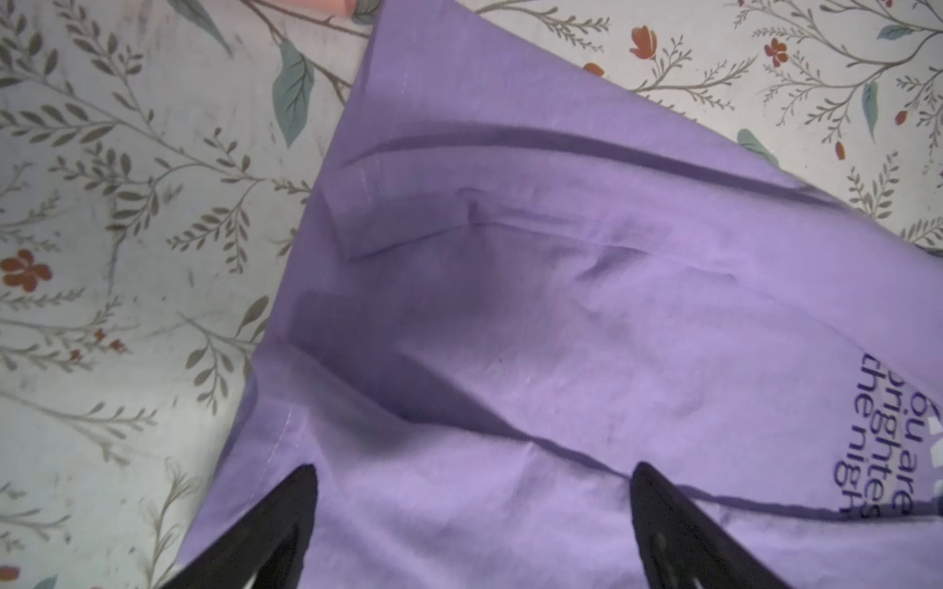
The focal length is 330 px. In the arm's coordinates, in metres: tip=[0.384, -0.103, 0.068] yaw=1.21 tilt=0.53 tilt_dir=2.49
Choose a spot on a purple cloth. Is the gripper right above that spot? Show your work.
Purple cloth: pixel (571, 295)
Where the gripper would land: (449, 426)
Offset right in the picture: about 0.057 m
Offset up in the picture: about 0.053 m
Picture right, in the arm's axes = (cos(yaw), sin(yaw)) = (cos(1.21), sin(1.21)) = (0.353, 0.936)
Picture up, in the arm's axes = (-sin(yaw), cos(yaw)) = (-0.936, 0.353)
Move = offset right * picture right + offset up * picture up = 0.057 * (0.353, 0.936) + 0.053 * (-0.936, 0.353) = (-0.029, 0.072) m
Target = tip + move = (0.384, -0.103) + (-0.029, 0.072) = (0.355, -0.031) m
Length of the move = sqrt((-0.029)^2 + 0.072^2) = 0.078 m
Lined up (within 0.02 m)? 0.078 >= 0.02, so no
